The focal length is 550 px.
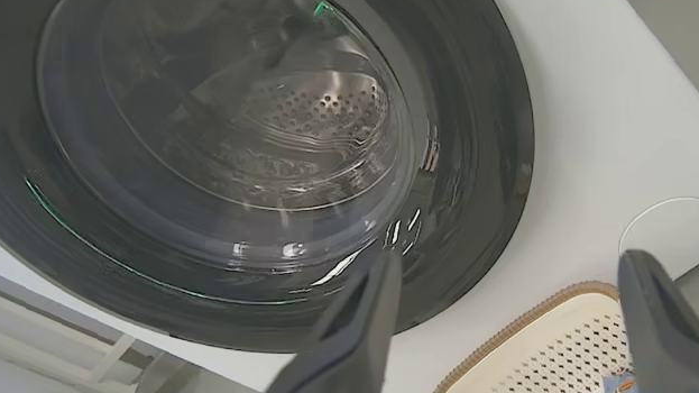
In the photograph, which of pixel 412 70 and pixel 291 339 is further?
pixel 291 339

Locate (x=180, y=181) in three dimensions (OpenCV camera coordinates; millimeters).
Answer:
(-150, -14, 558)

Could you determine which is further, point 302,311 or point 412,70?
point 302,311

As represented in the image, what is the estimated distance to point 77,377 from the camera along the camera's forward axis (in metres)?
1.786

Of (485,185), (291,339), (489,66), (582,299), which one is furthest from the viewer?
(291,339)

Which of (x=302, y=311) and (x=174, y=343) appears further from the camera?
(x=174, y=343)

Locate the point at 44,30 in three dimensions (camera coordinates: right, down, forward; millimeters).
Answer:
(-216, -120, 454)

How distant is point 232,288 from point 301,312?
0.227 feet

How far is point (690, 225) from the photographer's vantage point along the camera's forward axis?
1.591 feet

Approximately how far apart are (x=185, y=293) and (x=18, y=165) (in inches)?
6.78

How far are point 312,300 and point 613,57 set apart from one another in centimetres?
34.9

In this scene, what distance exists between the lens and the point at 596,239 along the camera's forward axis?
506 millimetres

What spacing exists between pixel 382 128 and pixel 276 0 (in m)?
0.134

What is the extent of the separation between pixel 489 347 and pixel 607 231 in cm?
17.2

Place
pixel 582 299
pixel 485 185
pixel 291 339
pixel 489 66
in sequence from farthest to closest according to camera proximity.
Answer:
pixel 291 339 > pixel 582 299 > pixel 485 185 > pixel 489 66

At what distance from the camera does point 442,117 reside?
419 mm

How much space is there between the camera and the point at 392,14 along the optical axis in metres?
0.374

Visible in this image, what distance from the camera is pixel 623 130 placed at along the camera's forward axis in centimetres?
43.0

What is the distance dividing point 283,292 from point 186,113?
0.185 m

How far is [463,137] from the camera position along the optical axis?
0.417 metres

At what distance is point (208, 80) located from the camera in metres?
0.500

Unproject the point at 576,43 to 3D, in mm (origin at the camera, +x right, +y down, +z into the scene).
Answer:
(168, -116, 389)

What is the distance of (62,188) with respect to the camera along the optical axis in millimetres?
531
